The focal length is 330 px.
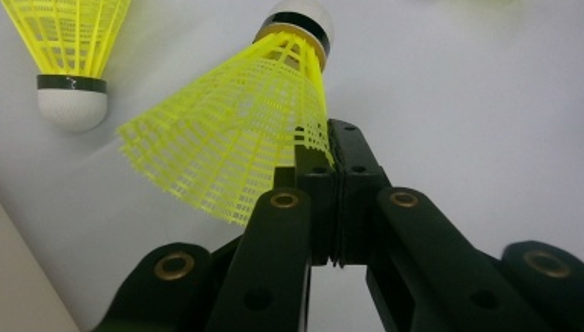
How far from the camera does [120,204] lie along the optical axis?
163 millimetres

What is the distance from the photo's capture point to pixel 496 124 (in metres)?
0.190

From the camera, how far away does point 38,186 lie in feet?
0.525

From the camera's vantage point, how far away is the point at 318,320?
0.534 ft

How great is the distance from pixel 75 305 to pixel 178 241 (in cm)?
5.2

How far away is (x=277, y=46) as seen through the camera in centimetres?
9.6

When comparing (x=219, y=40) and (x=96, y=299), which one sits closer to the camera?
(x=96, y=299)

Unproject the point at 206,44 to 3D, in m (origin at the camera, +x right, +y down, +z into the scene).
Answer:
(-0.047, -0.066, 0.181)

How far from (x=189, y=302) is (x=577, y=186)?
228 millimetres

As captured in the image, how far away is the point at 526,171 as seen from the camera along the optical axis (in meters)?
0.187

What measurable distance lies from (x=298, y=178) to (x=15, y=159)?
0.509 ft

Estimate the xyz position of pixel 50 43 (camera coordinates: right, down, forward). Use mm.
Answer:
(-100, -51, 138)

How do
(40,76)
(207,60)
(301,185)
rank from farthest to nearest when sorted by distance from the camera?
1. (207,60)
2. (40,76)
3. (301,185)

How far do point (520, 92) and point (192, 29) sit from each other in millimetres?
197

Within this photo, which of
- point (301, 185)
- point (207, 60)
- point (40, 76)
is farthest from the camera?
point (207, 60)

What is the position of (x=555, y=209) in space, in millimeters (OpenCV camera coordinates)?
(152, 25, 184)

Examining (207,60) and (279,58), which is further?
(207,60)

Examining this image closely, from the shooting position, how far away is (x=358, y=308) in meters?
0.166

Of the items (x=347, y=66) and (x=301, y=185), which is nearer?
(x=301, y=185)

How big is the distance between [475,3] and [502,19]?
2.0 cm

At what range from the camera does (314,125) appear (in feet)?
0.312

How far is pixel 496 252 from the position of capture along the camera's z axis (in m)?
0.177

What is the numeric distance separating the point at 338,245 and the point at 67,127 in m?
0.137
